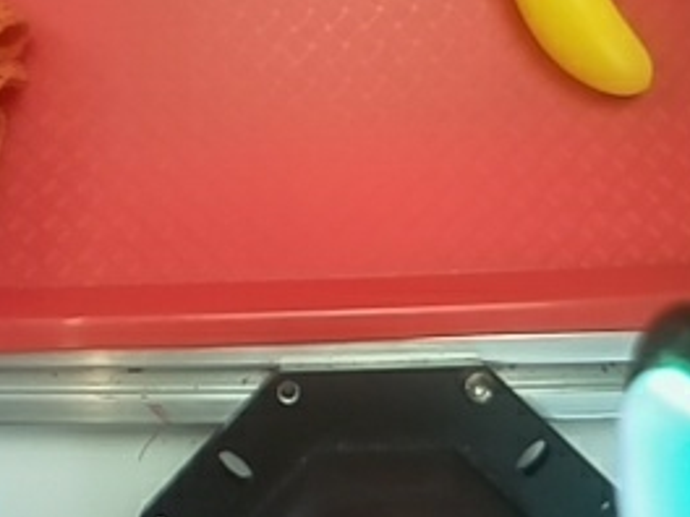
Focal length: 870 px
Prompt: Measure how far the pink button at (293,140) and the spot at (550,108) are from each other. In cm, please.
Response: This image doesn't seem to have a pink button in it.

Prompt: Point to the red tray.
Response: (301,204)

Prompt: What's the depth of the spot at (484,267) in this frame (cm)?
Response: I'd say 29.5 centimeters.

